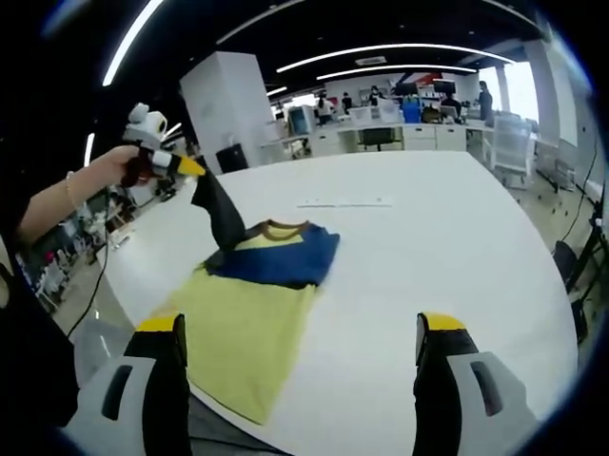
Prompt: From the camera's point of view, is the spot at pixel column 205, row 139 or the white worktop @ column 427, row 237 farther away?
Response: That would be the spot at pixel column 205, row 139.

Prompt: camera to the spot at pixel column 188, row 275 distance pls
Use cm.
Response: Approximately 48 cm.

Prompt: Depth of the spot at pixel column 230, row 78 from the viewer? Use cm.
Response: Somewhere near 232 cm.

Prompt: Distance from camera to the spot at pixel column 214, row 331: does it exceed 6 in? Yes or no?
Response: Yes.

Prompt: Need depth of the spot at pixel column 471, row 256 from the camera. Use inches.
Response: The camera is 11 in from the spot at pixel column 471, row 256.

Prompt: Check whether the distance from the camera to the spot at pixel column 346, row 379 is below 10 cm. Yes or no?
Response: No.

